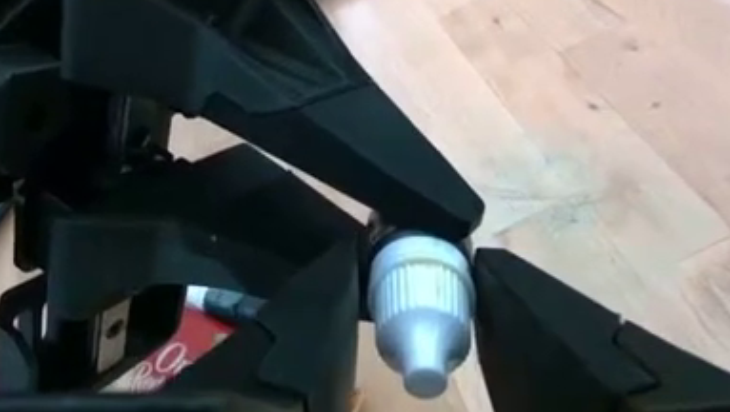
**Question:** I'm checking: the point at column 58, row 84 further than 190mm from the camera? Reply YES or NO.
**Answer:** NO

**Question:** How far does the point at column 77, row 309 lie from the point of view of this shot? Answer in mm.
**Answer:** 134mm

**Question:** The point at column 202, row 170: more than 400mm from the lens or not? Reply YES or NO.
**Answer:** NO

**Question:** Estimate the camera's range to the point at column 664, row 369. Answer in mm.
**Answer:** 65mm

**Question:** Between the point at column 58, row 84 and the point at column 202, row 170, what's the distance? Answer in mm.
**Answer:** 38mm

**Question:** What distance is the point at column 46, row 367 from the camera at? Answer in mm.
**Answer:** 148mm

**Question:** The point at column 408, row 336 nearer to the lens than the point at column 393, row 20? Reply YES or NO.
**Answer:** YES

